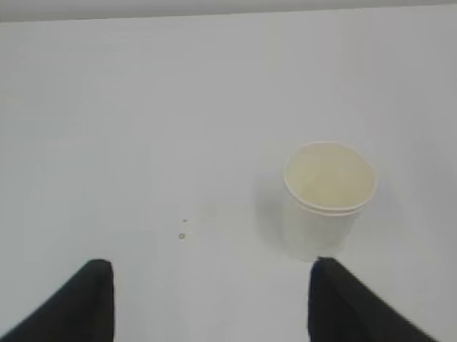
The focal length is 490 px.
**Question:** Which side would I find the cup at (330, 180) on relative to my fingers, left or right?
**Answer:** right

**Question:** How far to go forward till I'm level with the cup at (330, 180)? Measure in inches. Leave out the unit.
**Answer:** 11.7

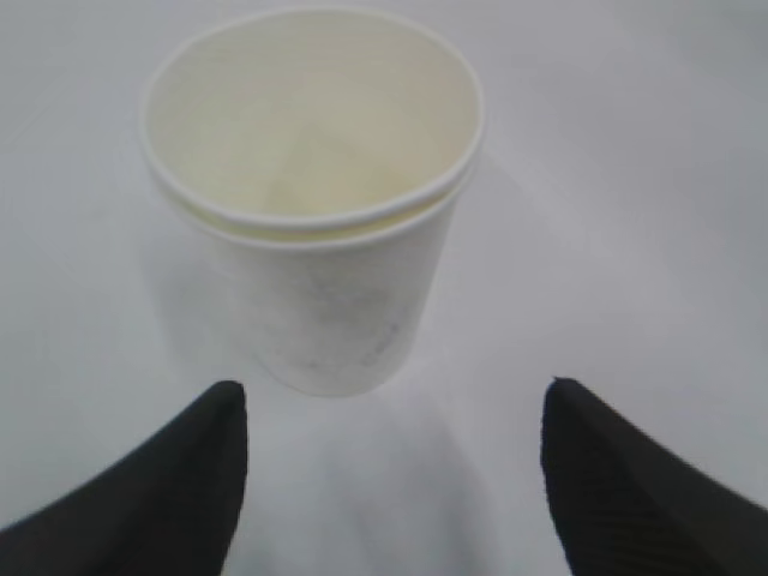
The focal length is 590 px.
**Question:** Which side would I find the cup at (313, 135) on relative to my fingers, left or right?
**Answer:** left

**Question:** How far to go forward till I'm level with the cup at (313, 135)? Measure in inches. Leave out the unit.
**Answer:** 2.8

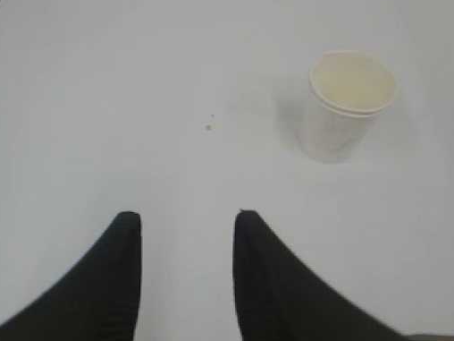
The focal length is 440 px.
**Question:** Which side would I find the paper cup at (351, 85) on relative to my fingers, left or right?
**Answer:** right

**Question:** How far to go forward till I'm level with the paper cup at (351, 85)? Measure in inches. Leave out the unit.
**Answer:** 11.9

